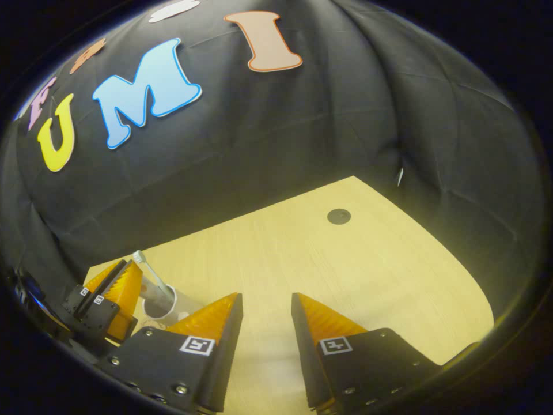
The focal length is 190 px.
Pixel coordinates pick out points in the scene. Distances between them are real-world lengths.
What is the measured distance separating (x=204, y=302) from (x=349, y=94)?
680mm

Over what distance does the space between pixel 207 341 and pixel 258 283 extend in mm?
250

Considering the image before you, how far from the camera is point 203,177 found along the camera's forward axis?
1.544ft

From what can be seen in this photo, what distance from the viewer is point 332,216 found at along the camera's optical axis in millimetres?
411

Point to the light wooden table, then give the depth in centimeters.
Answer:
(360,276), 26.2 centimeters

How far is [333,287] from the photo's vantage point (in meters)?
0.260

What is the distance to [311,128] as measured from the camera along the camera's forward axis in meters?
0.479

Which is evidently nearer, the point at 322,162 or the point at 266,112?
the point at 266,112

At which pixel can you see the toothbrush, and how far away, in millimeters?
(163, 289), 207 millimeters

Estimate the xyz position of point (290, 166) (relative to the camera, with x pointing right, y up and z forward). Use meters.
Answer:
(0.039, 0.130, 0.519)

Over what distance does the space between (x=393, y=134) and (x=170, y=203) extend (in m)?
0.751

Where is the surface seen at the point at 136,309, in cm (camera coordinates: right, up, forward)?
(-30.3, -24.3, 26.7)

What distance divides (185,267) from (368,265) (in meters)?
0.371

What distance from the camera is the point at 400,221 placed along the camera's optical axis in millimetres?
340

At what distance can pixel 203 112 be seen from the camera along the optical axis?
1.255ft

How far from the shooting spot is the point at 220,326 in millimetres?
83

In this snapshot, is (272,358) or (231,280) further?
(231,280)

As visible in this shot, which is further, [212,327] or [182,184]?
[182,184]

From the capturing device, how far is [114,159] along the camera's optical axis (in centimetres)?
39.0
